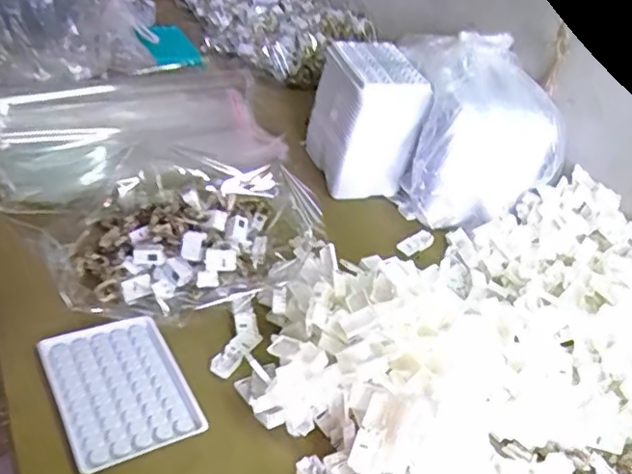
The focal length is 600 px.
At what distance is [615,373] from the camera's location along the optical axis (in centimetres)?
56.7

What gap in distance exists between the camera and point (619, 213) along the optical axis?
687 mm

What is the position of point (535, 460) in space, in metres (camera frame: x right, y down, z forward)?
(0.165, 0.169, 0.456)

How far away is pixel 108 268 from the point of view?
0.545 metres

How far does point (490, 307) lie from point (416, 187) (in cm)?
19.4

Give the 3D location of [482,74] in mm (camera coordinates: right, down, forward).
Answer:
(196, -191, 711)

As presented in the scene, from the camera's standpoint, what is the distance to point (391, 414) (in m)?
0.441

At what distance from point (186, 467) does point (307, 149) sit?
0.497 metres

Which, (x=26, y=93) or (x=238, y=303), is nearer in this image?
(x=238, y=303)

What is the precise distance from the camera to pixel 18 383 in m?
0.462

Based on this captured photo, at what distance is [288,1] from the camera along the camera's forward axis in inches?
41.41

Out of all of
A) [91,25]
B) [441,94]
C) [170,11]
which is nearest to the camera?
[441,94]

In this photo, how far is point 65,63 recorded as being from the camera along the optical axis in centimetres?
89.1

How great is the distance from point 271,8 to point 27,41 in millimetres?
400

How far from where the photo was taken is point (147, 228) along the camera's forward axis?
0.568 metres

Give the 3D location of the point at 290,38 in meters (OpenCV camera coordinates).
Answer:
(-0.041, -0.317, 0.964)

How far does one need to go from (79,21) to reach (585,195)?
713mm

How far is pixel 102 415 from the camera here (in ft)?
1.476

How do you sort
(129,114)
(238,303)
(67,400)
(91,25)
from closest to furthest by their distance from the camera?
(67,400), (238,303), (129,114), (91,25)

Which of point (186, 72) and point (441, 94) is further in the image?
point (186, 72)

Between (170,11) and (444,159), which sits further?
(170,11)

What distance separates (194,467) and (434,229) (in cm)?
43.0

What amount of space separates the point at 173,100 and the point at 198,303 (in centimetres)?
40.2
